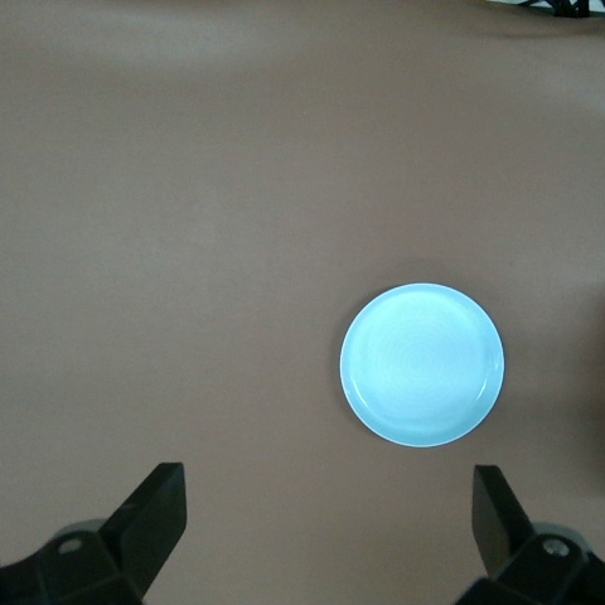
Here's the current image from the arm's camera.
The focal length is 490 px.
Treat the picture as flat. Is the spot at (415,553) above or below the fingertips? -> below
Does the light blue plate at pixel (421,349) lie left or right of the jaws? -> right
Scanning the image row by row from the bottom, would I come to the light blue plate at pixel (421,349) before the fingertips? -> no
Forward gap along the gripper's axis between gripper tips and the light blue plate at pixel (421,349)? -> 15.9 in
